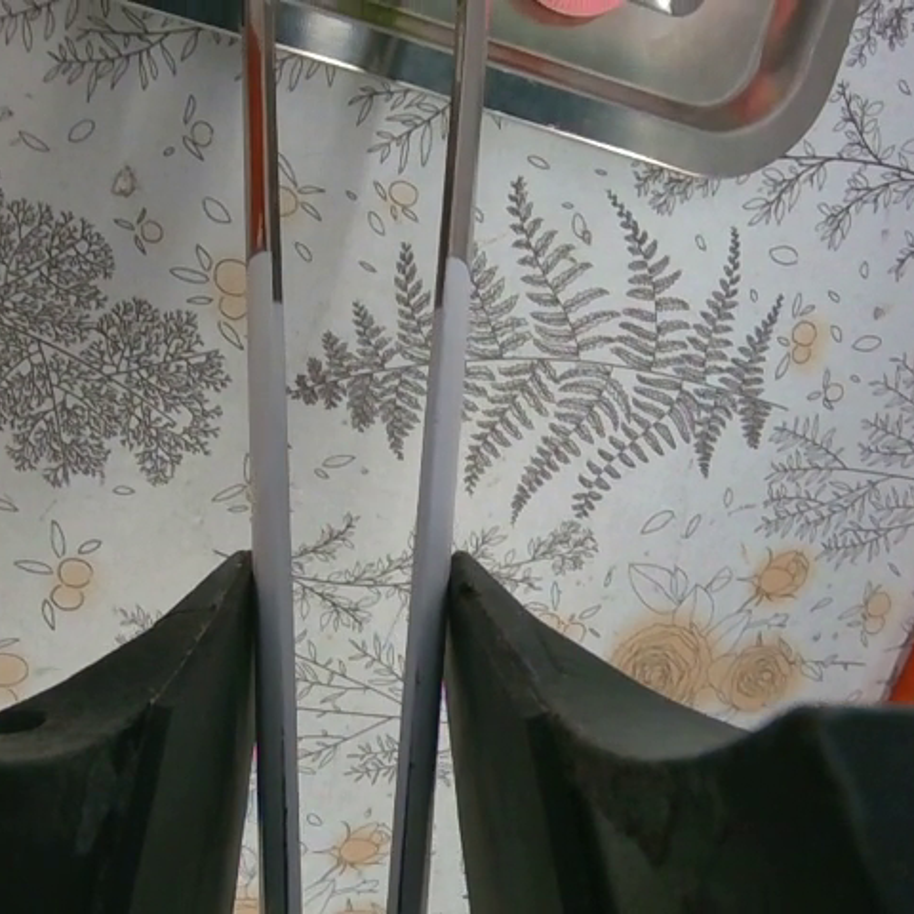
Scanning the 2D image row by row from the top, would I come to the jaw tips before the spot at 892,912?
Yes.
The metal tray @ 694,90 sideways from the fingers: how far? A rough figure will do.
Roughly 10 centimetres right for the metal tray @ 694,90.
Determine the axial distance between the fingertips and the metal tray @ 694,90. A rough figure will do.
Approx. 15 centimetres.
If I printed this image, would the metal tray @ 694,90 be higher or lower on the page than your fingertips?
In the image, the metal tray @ 694,90 appears higher than the fingertips.
